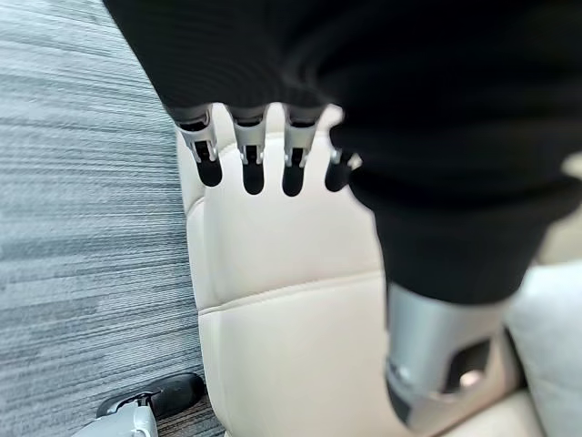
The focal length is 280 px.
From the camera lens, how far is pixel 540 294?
39.9cm

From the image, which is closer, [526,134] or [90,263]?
[526,134]

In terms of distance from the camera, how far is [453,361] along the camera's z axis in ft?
0.218

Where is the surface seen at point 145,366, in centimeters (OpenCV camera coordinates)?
(-28.1, 24.5, 53.1)

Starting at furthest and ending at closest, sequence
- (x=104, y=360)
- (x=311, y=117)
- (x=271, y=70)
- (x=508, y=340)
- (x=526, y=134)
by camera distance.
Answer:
(x=104, y=360)
(x=508, y=340)
(x=311, y=117)
(x=271, y=70)
(x=526, y=134)

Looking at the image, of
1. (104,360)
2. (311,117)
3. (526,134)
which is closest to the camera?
(526,134)

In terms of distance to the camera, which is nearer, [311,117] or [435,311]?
[435,311]

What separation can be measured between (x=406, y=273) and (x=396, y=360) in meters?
0.027

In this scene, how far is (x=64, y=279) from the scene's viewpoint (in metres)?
0.508

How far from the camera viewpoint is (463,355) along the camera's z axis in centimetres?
6.6

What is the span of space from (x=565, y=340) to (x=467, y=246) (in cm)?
50.0

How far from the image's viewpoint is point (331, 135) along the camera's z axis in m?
0.065

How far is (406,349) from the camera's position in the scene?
7.2cm

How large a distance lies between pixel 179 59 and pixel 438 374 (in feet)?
0.314

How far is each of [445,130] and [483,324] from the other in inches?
1.69

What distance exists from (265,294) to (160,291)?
1.083 ft

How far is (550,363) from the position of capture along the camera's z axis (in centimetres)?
39.2

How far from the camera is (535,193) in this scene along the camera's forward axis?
50mm

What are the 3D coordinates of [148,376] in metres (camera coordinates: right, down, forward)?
(-0.275, 0.263, 0.529)

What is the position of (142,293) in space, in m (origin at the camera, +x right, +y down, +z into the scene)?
(-0.298, 0.114, 0.551)

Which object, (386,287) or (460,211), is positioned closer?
(460,211)

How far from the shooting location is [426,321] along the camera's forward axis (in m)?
0.066

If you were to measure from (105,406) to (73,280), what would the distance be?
0.739ft
